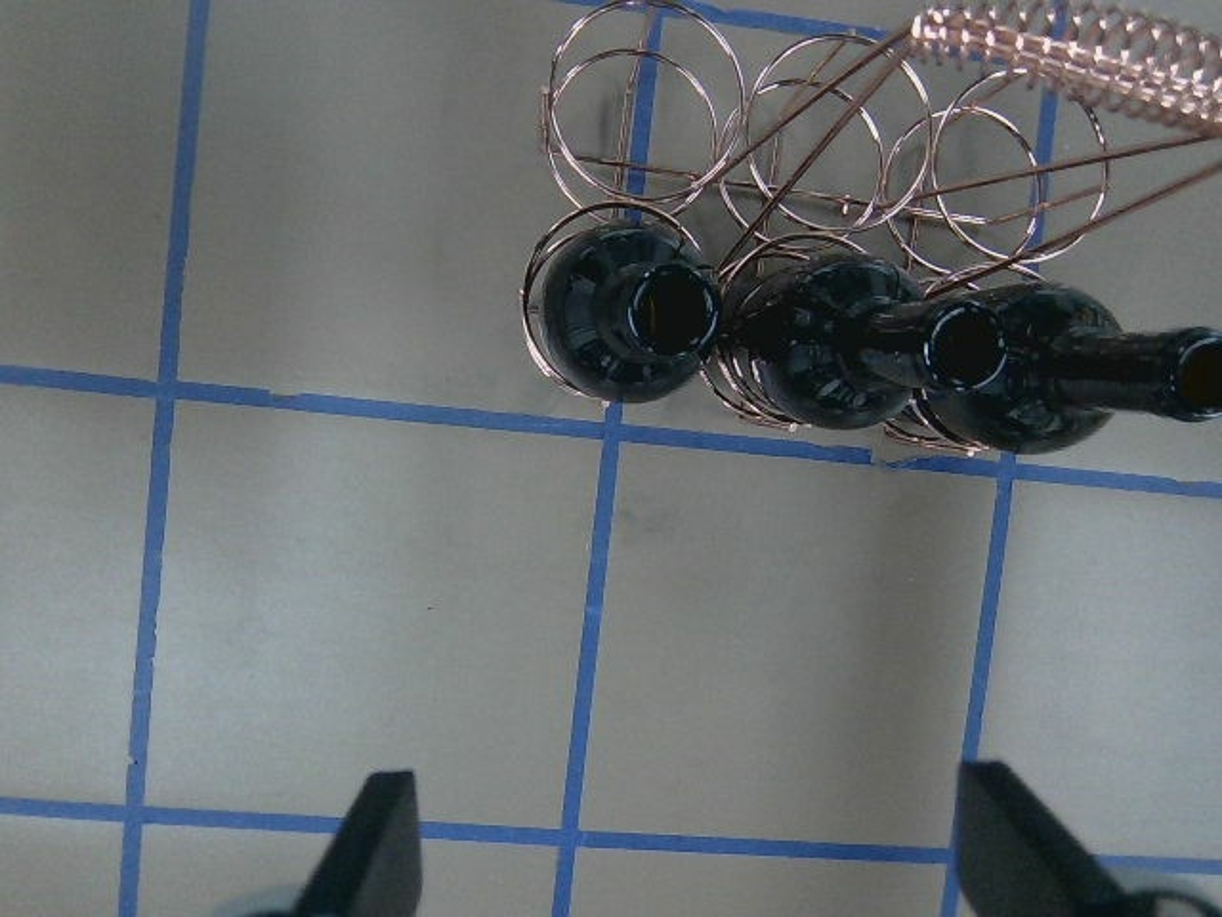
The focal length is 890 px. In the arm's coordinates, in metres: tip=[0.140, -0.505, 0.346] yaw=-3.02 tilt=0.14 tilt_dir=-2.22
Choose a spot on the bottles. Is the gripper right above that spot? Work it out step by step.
Bottles: at (821, 344)
Where the gripper would land: (580, 554)
Error right in the picture ≈ 0.083 m
Error up in the picture ≈ 0.098 m
Picture right, in the arm's axes = (cos(yaw), sin(yaw)) = (cos(-3.02), sin(-3.02)) = (-0.993, -0.121)
Picture up, in the arm's axes = (-sin(yaw), cos(yaw)) = (0.121, -0.993)
Move = error right * picture right + error up * picture up = 0.083 * (-0.993, -0.121) + 0.098 * (0.121, -0.993) = (-0.071, -0.107) m
Goal = tip + move = (0.140, -0.505) + (-0.071, -0.107) = (0.069, -0.612) m
Distance to move = sqrt((-0.071)^2 + (-0.107)^2) = 0.128 m
Lined up (within 0.02 m)? 0.128 >= 0.02, so no
